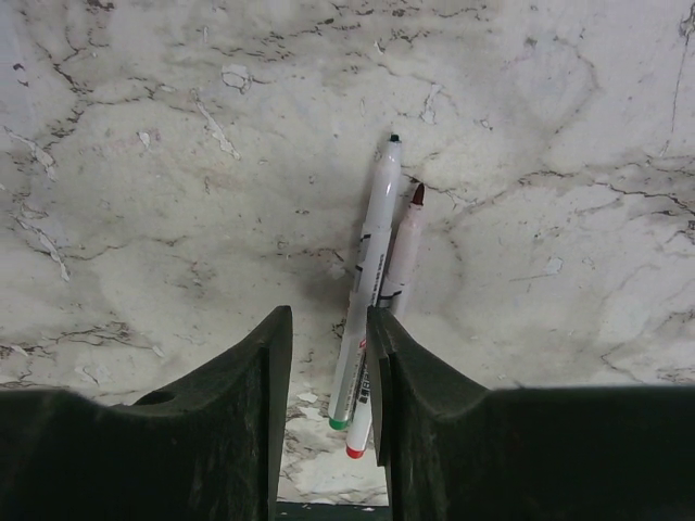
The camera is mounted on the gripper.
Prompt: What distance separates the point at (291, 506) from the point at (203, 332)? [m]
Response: They're about 0.128 metres apart.

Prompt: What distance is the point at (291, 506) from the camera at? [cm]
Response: Depth: 23.6 centimetres.

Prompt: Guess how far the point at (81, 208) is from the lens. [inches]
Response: I'd say 5.6 inches.

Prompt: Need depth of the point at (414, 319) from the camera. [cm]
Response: Its depth is about 17.3 centimetres.

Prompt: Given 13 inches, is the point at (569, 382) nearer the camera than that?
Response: Yes.

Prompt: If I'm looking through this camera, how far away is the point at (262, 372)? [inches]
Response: The point at (262, 372) sits about 3.7 inches away.

